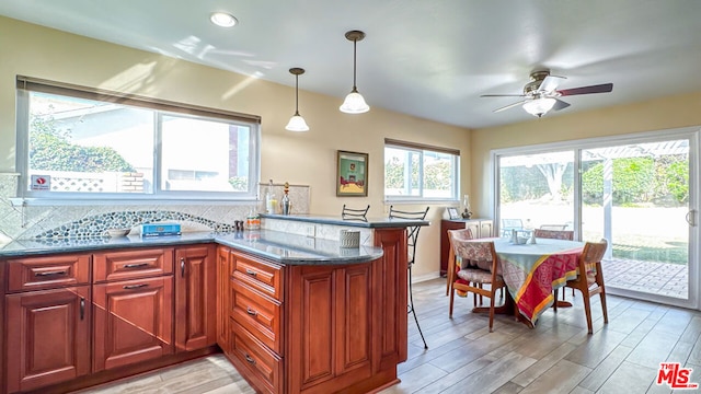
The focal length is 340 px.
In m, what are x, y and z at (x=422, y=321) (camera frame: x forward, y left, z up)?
(3.33, -0.70, -1.22)

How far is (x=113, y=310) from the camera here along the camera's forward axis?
2213mm

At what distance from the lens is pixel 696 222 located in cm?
378

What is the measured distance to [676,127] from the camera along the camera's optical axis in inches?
152

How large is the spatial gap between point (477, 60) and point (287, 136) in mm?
1958

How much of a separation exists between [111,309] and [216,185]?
1.38 meters

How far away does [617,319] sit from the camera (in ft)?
11.2

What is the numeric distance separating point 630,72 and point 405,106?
2.26 meters

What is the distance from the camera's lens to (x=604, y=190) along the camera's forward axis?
4.45 meters

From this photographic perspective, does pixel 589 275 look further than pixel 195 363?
Yes

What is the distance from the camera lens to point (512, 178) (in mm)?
5391

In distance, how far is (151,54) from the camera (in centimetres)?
284

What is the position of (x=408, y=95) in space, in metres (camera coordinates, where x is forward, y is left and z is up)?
(3.94, -0.66, 1.17)

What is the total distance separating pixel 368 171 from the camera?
4375 mm

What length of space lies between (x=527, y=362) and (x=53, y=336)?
3126mm

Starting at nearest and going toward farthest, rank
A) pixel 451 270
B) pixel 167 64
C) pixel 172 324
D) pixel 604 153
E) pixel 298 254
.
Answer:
1. pixel 298 254
2. pixel 172 324
3. pixel 167 64
4. pixel 451 270
5. pixel 604 153

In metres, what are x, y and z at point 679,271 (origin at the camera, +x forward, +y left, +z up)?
(3.93, -3.80, -0.87)

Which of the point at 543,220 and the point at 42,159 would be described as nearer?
the point at 42,159

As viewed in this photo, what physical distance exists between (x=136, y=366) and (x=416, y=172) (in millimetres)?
3974

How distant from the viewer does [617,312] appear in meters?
3.62

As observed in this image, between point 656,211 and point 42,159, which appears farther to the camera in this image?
point 656,211

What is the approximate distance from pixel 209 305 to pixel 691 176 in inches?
202

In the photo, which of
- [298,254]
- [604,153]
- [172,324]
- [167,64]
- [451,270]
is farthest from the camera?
[604,153]
